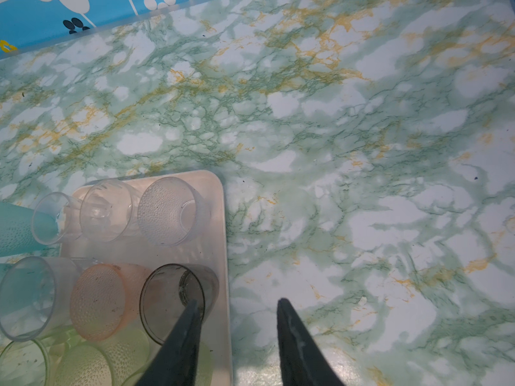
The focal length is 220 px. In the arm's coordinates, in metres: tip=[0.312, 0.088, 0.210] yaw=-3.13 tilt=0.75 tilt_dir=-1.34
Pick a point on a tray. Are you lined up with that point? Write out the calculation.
Tray: pixel (220, 234)
Going straight down, the gripper lands at: (264, 268)
Error right in the picture ≈ -0.059 m
Error up in the picture ≈ 0.043 m
Picture right, in the arm's axes = (cos(yaw), sin(yaw)) = (cos(-3.13), sin(-3.13)) = (-1.000, -0.012)
Picture up, in the arm's axes = (-sin(yaw), cos(yaw)) = (0.012, -1.000)
Move = error right × picture right + error up × picture up = -0.059 × (-1.000, -0.012) + 0.043 × (0.012, -1.000) = (0.060, -0.042) m
New position = tip + move = (0.312, 0.088) + (0.060, -0.042) = (0.372, 0.046) m
Distance to move = √(0.060² + (-0.042)²) = 0.073 m
Lined up (within 0.02 m)? 0.073 ≥ 0.02, so no
